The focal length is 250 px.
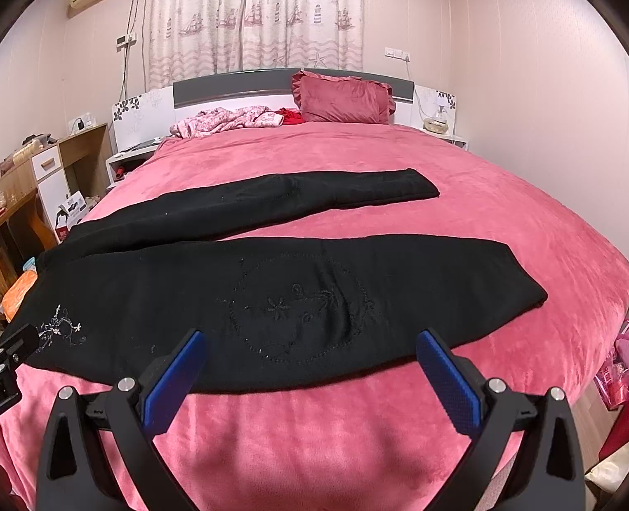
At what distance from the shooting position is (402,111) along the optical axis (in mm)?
1676

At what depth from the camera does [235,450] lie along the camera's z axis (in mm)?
125

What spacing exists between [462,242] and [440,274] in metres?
0.10

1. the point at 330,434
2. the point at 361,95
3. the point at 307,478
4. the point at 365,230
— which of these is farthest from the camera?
the point at 361,95

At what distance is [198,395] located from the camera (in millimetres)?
156

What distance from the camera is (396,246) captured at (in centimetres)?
30.8

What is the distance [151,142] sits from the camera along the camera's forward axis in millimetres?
1334

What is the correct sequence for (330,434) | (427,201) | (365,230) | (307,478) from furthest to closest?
(427,201), (365,230), (330,434), (307,478)

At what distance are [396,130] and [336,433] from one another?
155.7 centimetres

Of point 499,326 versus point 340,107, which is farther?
point 340,107

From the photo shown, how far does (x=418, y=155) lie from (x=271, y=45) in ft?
4.52

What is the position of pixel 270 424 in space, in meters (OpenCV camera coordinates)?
(-0.029, 0.114, 0.144)

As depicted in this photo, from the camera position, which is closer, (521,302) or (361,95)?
(521,302)

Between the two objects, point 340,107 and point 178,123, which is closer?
point 178,123

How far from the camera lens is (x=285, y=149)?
0.74m

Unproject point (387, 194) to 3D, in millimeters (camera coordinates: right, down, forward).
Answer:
(132, -110, 437)

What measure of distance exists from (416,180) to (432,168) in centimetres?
23.6

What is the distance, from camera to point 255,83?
1.41 meters

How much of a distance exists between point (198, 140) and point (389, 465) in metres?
1.28

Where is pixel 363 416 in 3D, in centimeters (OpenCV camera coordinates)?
(3.4, 11.1, 14.9)

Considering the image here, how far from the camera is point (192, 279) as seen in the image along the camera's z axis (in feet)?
0.84

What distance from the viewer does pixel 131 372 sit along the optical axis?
0.526 ft

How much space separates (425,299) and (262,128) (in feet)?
4.06
